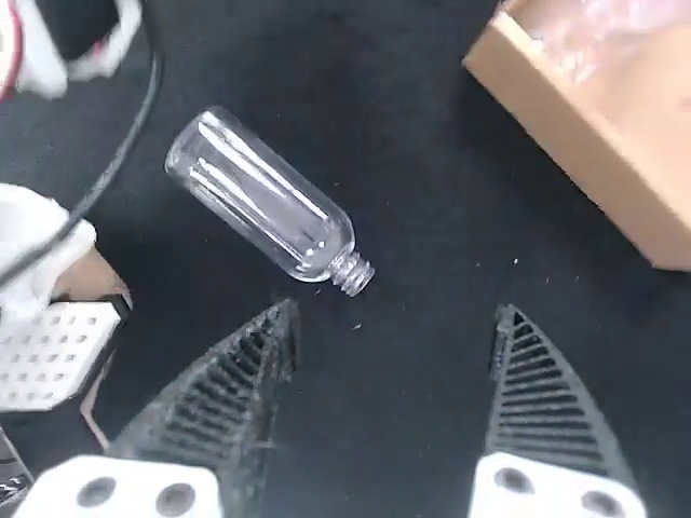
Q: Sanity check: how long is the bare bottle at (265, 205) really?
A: My estimate is 122 mm.
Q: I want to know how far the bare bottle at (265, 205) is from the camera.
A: Around 245 mm.
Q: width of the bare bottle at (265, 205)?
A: Roughly 44 mm.
